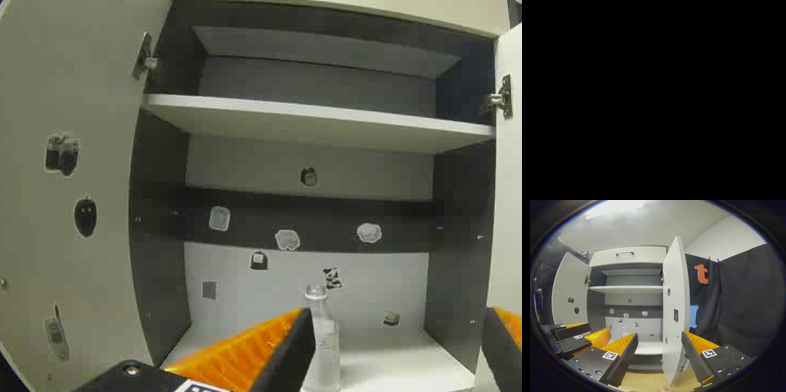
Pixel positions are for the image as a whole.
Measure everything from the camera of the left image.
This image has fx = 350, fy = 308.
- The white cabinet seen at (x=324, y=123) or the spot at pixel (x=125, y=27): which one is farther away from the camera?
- The white cabinet seen at (x=324, y=123) is deeper.
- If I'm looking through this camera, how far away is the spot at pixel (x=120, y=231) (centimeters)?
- About 40.7 cm.
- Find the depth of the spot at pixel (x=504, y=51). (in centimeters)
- Its depth is about 35.2 cm.
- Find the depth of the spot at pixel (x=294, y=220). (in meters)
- I'd say 0.656 m.
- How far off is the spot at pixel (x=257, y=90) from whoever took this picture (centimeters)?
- 64.5 cm or so.
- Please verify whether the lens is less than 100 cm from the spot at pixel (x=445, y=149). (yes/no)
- Yes
